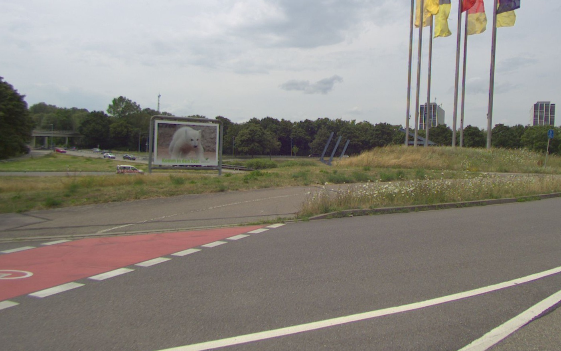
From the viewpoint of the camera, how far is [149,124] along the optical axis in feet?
152

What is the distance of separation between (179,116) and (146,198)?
3678 centimetres

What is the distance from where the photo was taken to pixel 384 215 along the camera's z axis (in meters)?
9.88

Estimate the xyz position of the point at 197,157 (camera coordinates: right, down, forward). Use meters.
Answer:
(-10.04, -2.18, 48.73)

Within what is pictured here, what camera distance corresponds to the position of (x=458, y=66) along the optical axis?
108ft

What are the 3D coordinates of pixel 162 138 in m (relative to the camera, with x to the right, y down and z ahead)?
(-13.66, -4.20, 47.04)

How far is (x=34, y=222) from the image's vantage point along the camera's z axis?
31.1 feet

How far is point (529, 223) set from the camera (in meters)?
8.31

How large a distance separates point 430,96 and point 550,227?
3583 centimetres

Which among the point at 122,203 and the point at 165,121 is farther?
the point at 165,121

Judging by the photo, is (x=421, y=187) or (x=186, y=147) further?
(x=186, y=147)

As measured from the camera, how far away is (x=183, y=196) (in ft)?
41.7

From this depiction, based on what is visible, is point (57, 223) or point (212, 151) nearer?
point (57, 223)

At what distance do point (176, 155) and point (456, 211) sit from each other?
41115 millimetres

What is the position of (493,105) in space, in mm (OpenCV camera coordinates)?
(20575, -6505, 36687)

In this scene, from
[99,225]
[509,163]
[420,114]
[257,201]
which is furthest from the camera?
[420,114]

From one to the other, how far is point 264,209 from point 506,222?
596 cm

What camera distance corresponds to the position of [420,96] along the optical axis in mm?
35702

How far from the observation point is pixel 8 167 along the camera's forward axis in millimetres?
78856

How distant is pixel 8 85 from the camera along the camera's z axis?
56.9 metres

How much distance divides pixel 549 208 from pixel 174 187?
39.6ft

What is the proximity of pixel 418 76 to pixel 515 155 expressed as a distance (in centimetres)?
1059

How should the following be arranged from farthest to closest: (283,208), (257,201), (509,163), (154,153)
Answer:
1. (154,153)
2. (509,163)
3. (257,201)
4. (283,208)
